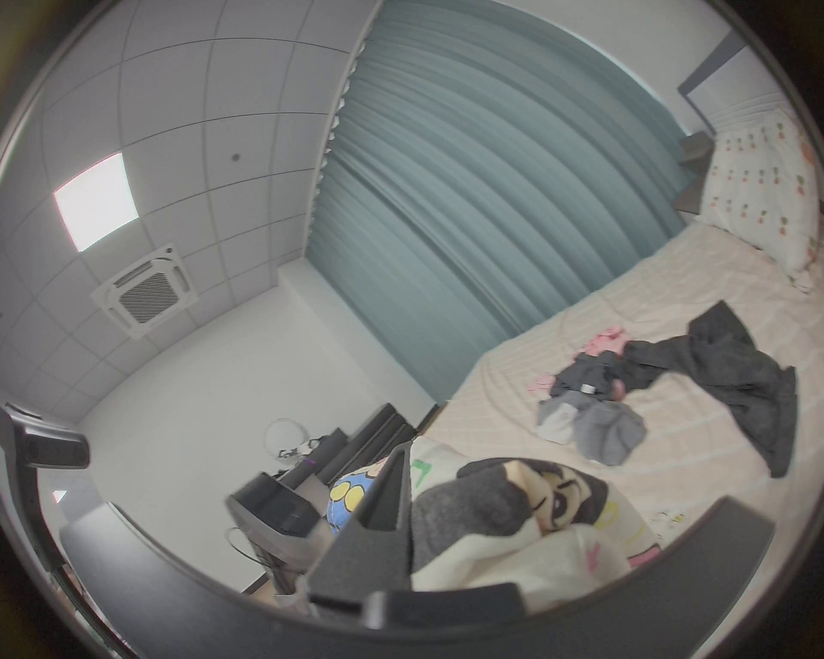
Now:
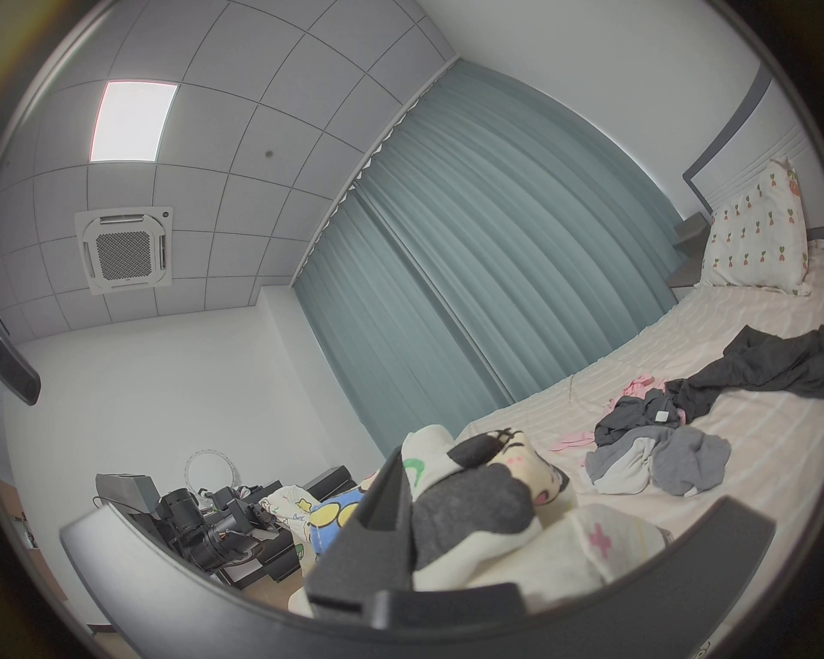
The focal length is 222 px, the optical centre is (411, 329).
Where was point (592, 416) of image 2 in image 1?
[565, 361]
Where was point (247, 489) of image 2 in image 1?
[316, 441]
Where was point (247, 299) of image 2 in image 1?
[270, 282]
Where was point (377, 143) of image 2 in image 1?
[337, 100]
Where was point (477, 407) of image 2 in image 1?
[491, 338]
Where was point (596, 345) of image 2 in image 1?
[597, 272]
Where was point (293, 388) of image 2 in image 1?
[333, 347]
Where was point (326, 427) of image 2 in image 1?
[368, 373]
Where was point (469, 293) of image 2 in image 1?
[465, 235]
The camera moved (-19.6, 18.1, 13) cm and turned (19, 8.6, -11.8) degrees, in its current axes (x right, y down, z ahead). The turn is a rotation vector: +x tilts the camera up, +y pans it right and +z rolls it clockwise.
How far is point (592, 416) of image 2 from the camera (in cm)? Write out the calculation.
Match in image 1: (565, 361)
Lens distortion: too large to triangulate
Estimated depth ≈ 60.1 cm
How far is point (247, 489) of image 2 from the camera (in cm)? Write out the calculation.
Match in image 1: (316, 441)
Lens distortion: too large to triangulate
Estimated depth ≈ 138.3 cm
